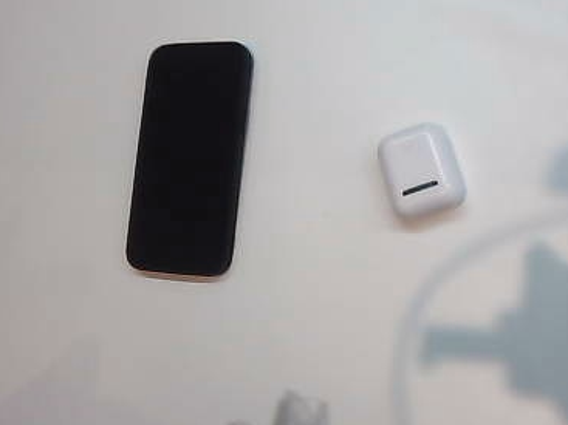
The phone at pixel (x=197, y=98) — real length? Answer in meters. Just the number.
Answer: 0.163
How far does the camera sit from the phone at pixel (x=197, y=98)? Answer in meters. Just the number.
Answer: 0.493
